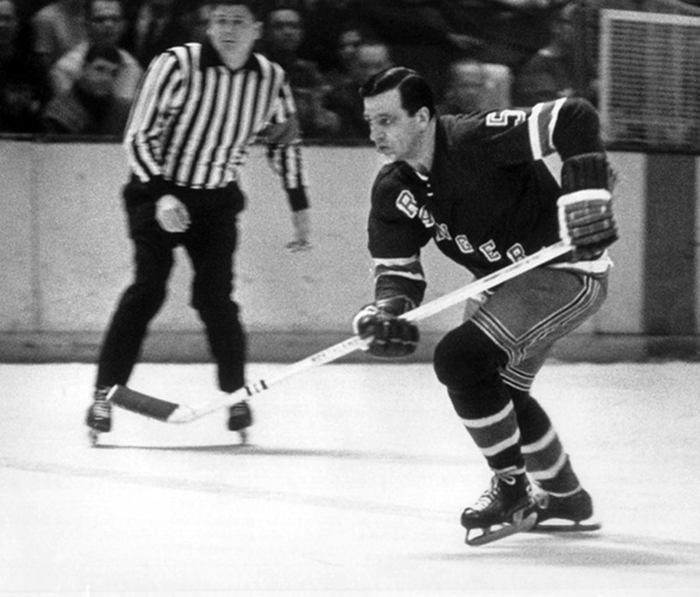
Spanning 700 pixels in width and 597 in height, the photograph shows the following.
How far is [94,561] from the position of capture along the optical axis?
8.56 m

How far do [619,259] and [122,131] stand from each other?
2381 millimetres

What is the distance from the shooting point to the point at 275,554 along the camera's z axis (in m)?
8.80

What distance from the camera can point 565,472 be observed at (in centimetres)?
956

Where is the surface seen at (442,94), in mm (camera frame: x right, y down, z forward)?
(417, -917, 16906)

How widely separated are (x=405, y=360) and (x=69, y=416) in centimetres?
356

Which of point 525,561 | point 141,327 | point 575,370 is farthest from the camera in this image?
point 575,370

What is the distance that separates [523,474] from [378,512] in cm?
83

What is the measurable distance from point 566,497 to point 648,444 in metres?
2.88

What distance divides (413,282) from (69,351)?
746cm

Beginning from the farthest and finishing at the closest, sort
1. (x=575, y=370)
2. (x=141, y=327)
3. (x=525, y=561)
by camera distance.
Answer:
(x=575, y=370)
(x=141, y=327)
(x=525, y=561)

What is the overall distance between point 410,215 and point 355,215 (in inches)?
304

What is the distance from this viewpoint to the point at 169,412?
1197 centimetres

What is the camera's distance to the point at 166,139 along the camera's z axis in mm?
12352

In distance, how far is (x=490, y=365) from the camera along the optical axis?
8.96m

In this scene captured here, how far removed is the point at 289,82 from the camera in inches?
656

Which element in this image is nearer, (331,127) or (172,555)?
(172,555)

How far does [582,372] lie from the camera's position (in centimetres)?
1631

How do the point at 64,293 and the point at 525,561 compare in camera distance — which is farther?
the point at 64,293

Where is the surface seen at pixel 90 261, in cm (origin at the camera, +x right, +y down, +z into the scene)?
(-116, -16, 1673)

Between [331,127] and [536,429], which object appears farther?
[331,127]

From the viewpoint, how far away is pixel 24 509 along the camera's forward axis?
9953 mm

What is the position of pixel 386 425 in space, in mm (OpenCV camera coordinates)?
(129, 450, 13328)
